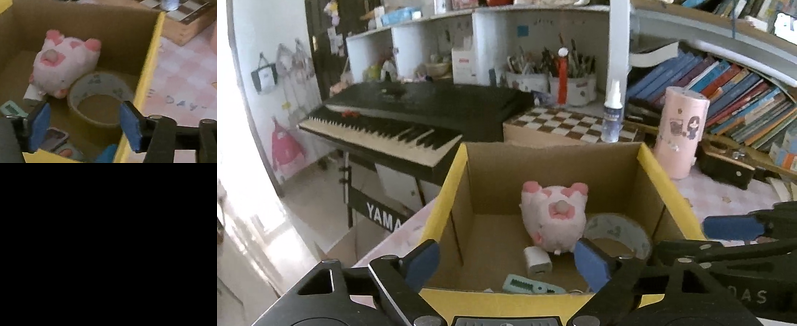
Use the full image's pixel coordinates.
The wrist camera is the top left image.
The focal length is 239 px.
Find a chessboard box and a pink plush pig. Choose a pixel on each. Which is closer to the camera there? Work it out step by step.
Chessboard box: at (156, 0), depth: about 46.3 cm
Pink plush pig: at (65, 60), depth: about 28.5 cm
Depths: 28.5 < 46.3
Closer: pink plush pig
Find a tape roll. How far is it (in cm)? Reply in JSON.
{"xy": [98, 97], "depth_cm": 32.6}
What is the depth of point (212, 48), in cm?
40.1
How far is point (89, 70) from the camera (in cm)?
32.0
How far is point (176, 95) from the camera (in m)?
0.327
